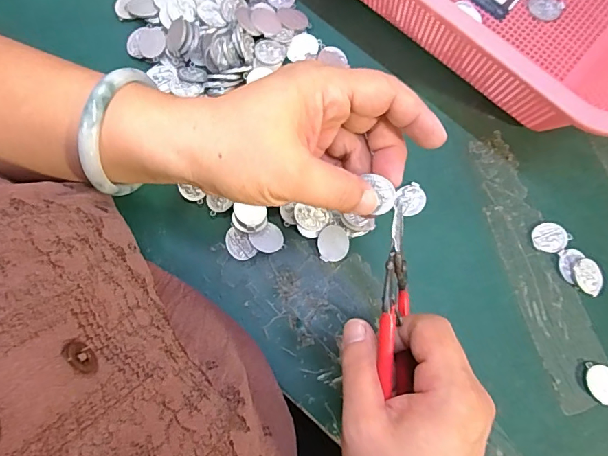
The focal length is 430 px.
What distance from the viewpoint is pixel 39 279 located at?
15.8 centimetres

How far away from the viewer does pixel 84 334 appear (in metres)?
0.162

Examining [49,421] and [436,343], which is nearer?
[49,421]

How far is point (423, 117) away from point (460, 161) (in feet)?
0.425

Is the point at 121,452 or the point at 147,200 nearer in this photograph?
the point at 121,452

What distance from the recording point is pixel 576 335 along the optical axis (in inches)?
12.14

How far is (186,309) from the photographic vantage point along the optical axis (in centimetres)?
26.5

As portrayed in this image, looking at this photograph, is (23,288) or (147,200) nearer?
(23,288)

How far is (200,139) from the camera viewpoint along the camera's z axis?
0.197m

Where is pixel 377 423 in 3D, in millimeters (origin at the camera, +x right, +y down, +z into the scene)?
(34, 92, 205)

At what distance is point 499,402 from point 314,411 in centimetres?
12.4

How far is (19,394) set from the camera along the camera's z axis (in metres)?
0.136

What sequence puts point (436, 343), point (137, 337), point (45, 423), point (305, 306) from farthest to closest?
point (305, 306), point (436, 343), point (137, 337), point (45, 423)

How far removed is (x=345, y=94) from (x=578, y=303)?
23.6 centimetres

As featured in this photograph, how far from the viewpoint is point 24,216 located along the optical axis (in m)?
0.173

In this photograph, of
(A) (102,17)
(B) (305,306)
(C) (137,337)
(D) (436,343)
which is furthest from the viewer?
(A) (102,17)

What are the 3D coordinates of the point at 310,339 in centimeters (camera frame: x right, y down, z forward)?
(0.4, 7.6, 29.6)

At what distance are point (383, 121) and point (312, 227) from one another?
102mm

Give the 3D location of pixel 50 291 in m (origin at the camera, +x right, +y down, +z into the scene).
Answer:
(-0.096, 0.024, 0.159)

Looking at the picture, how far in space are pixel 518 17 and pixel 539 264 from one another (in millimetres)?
196

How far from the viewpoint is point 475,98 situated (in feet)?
1.115

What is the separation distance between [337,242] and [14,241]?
0.644 feet

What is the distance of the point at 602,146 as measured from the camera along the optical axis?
1.111 feet
